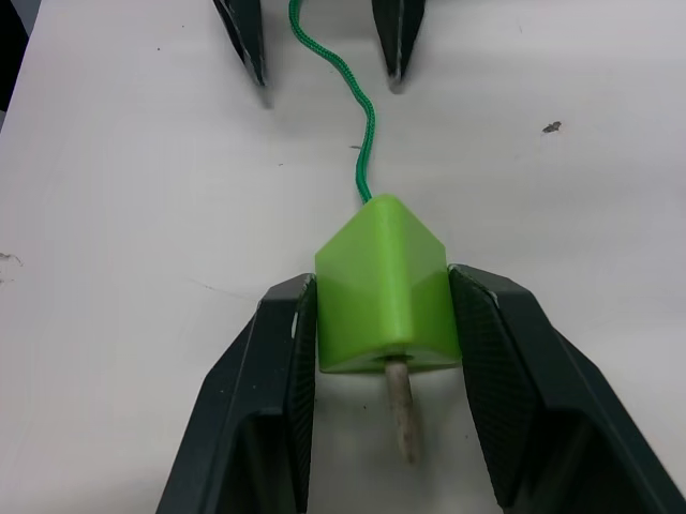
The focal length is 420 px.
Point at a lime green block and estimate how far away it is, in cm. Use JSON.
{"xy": [384, 300], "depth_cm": 7.7}
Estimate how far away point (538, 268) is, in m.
0.11
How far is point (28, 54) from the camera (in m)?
0.14
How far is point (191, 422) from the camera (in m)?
0.06
